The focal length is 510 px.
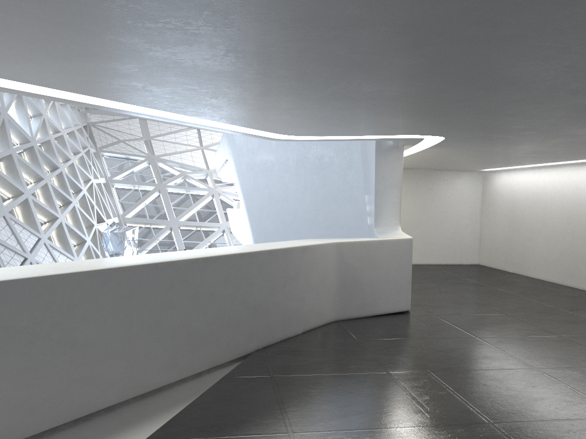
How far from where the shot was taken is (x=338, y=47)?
4.45 meters

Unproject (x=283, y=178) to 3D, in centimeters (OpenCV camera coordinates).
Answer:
(-37, -160, 1989)

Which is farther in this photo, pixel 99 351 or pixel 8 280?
pixel 99 351

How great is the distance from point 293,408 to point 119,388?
2.15 metres

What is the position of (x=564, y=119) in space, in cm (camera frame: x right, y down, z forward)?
(424, -156, 792)

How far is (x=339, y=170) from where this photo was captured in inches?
674

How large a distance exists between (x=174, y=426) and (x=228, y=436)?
661 millimetres

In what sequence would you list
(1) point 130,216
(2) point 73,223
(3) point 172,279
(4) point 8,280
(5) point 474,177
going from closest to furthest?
(4) point 8,280
(3) point 172,279
(5) point 474,177
(2) point 73,223
(1) point 130,216

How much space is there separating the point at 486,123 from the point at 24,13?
23.2 ft

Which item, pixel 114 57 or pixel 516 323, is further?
pixel 516 323

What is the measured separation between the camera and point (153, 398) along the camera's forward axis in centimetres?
660

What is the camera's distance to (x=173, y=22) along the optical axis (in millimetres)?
3823

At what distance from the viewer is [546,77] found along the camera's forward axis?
5.48 meters

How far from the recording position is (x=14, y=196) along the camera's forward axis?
89.0ft

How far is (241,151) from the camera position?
22.6 metres

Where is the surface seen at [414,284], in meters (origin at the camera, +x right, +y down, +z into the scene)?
(3.73, 2.00, 15.64)

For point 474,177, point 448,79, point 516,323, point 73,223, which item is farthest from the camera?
point 73,223

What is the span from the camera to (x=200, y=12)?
364cm

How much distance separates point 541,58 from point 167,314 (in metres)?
5.30

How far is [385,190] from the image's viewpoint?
13.1 m

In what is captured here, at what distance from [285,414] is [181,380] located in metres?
2.00

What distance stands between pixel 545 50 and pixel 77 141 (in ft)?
148

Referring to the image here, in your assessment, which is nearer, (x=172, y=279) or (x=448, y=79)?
(x=448, y=79)
